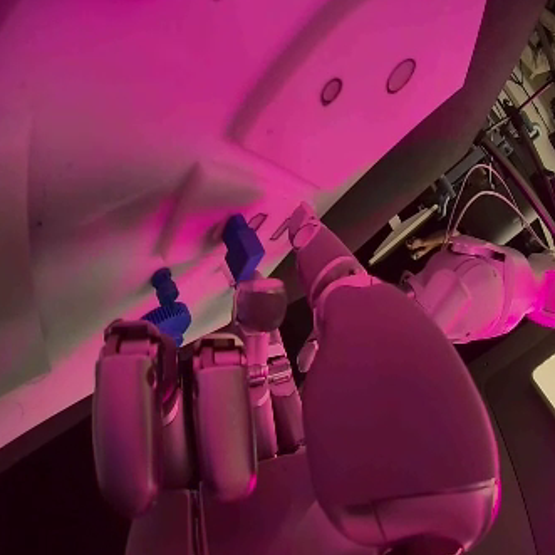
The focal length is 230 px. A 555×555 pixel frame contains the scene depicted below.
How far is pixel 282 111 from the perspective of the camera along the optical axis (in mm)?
89

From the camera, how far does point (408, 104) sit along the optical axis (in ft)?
0.428

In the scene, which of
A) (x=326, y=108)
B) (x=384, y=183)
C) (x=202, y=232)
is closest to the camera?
(x=326, y=108)

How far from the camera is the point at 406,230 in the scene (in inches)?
53.63

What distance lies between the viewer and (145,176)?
8.1 centimetres

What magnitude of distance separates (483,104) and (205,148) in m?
0.388

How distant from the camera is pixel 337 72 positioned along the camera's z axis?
0.273 feet

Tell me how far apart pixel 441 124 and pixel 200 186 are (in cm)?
28.4

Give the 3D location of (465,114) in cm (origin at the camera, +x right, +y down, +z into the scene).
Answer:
(24.4, -19.4, 21.5)

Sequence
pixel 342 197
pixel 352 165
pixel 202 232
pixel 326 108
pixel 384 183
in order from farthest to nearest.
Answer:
pixel 384 183
pixel 342 197
pixel 352 165
pixel 202 232
pixel 326 108

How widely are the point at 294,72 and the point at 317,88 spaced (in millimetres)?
15

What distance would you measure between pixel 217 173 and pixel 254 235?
3.6 cm

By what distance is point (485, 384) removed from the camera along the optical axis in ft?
5.360

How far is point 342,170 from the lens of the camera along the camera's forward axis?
16.6 cm

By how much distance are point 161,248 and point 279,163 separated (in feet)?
0.234

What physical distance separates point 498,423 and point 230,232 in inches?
95.50

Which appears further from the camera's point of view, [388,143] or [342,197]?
[342,197]

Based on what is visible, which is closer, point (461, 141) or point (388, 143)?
point (388, 143)

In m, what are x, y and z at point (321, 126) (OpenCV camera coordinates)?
(0.021, -0.064, 0.109)

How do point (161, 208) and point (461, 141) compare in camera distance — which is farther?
point (461, 141)

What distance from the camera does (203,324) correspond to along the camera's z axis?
0.895 feet

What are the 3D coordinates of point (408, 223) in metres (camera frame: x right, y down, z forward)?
(0.865, -0.317, 1.352)

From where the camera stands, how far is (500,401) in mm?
1307
